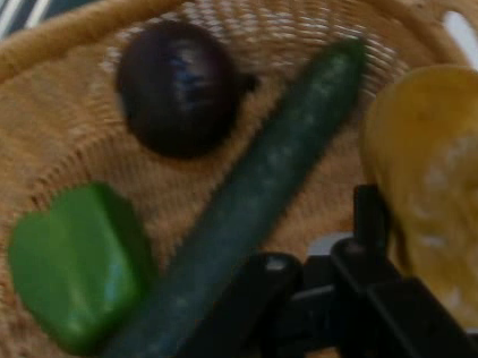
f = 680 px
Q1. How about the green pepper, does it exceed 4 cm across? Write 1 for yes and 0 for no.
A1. 1

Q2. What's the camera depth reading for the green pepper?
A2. 35.6 cm

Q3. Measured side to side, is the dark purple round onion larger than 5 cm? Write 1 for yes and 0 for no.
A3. 1

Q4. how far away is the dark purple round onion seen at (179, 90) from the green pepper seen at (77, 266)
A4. 10.5 cm

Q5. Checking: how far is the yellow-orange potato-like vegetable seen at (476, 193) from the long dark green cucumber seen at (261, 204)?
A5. 22.2 cm

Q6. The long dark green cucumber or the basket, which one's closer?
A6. The long dark green cucumber

